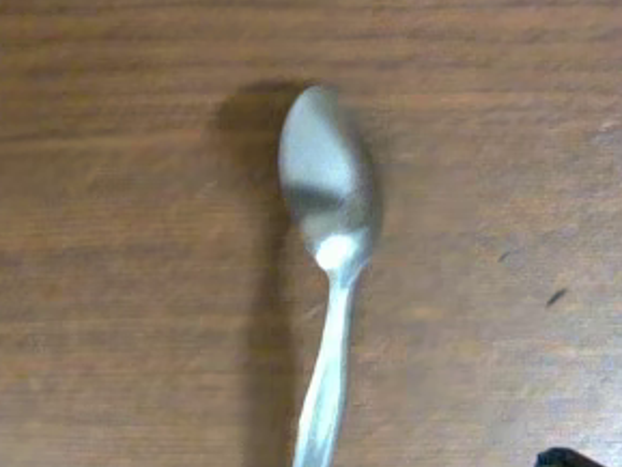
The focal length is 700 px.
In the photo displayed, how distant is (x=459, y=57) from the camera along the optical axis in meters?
0.173

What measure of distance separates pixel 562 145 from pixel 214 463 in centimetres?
11.7

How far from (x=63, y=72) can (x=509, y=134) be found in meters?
0.108

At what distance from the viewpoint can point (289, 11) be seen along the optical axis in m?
0.167

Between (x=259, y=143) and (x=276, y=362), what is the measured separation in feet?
0.182

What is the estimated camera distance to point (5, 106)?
0.533 ft

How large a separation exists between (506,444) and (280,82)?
10.8cm

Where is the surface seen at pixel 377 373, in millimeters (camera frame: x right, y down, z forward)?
(16, 35, 181)

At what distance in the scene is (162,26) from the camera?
0.539 ft

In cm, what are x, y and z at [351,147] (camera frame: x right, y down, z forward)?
(0.9, -2.0, 16.9)

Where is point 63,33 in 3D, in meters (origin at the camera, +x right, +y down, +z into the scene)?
(-0.060, -0.048, 0.162)

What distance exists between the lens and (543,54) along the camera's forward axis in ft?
0.576

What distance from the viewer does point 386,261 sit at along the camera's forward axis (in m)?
0.178

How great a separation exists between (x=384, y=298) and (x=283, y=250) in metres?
0.028

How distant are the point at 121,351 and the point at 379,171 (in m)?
0.079

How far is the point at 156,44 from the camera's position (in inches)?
6.48

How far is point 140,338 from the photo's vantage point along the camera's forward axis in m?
0.173

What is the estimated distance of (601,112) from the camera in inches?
7.03
